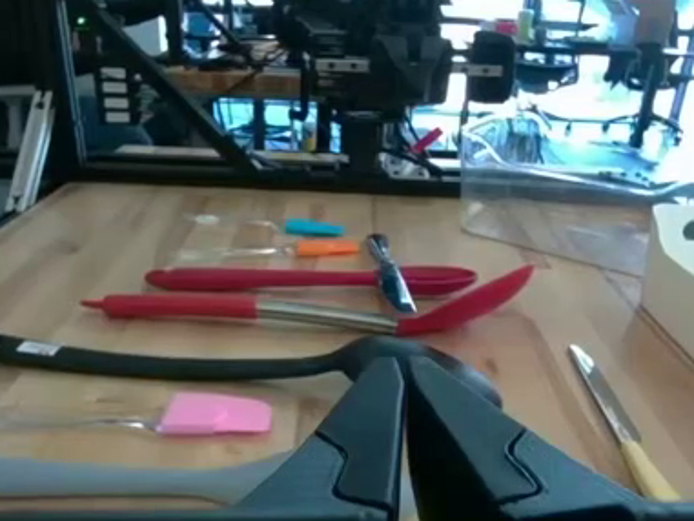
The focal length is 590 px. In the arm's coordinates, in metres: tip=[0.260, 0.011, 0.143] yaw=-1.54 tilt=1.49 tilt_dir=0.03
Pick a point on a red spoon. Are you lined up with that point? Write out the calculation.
Red spoon: pixel (137, 306)
Spot straight below the gripper: below the image
Gap right in the image: about -0.169 m
Gap up in the image: about 0.294 m
Image right, in the arm's axes = (cos(yaw), sin(yaw)) = (cos(-1.54), sin(-1.54)) = (0.031, -1.000)
Image up, in the arm's axes = (-sin(yaw), cos(yaw)) = (1.000, 0.031)
Move = gap right * image right + gap up * image up = -0.169 * (0.031, -1.000) + 0.294 * (1.000, 0.031) = (0.289, 0.178) m
Target = tip + move = (0.260, 0.011) + (0.289, 0.178) = (0.549, 0.189) m
Distance to move = sqrt(0.289^2 + 0.178^2) = 0.339 m
Lined up (within 0.02 m)? 0.339 >= 0.02, so no
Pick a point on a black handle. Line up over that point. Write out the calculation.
Black handle: pixel (17, 352)
Spot straight below the gripper: below the image
Gap right in the image: about -0.226 m
Gap up in the image: about 0.232 m
Image right, in the arm's axes = (cos(yaw), sin(yaw)) = (cos(-1.54), sin(-1.54)) = (0.031, -1.000)
Image up, in the arm's axes = (-sin(yaw), cos(yaw)) = (1.000, 0.031)
Move = gap right * image right + gap up * image up = -0.226 * (0.031, -1.000) + 0.232 * (1.000, 0.031) = (0.225, 0.233) m
Target = tip + move = (0.260, 0.011) + (0.225, 0.233) = (0.485, 0.244) m
Distance to move = sqrt(0.225^2 + 0.233^2) = 0.324 m
Lined up before moving (within 0.02 m)? 0.324 >= 0.02, so no
